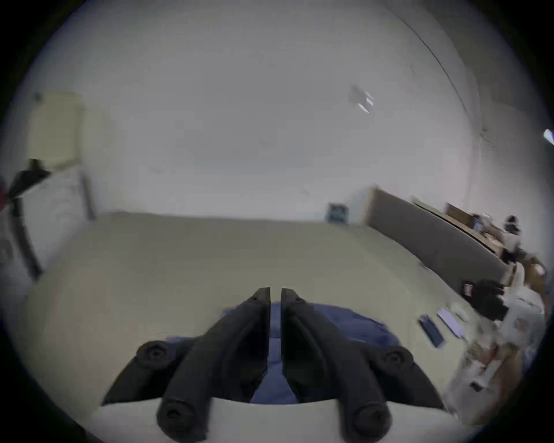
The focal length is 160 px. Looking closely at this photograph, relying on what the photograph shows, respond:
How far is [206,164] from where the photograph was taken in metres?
0.849

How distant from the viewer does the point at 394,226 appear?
0.968 meters

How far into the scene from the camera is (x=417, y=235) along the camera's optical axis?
2.554ft

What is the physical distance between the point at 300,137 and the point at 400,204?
820 millimetres

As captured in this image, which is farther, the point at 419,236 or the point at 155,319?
the point at 419,236

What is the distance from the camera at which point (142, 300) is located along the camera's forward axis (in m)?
0.337

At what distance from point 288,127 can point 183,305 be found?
1010 mm

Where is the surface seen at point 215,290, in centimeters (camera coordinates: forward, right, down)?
(46.1, -19.4, 21.3)

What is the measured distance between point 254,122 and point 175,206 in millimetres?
694

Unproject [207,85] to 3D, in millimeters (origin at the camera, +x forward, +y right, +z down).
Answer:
(647, -387, -763)

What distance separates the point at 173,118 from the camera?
67.5cm

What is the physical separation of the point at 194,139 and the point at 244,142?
0.288 meters

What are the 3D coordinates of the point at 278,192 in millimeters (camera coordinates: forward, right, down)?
(1034, 8, -190)

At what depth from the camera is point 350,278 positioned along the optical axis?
0.604 metres

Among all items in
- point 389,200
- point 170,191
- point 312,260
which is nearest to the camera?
point 312,260

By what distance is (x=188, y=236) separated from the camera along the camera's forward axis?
0.722 metres

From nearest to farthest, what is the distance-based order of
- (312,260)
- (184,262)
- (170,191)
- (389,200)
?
(184,262) < (312,260) < (170,191) < (389,200)

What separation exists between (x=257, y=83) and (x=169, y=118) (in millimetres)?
540

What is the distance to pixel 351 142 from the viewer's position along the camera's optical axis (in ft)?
3.329

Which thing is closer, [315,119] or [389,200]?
[315,119]

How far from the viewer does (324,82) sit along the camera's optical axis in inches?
31.06

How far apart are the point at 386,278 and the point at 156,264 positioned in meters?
0.958
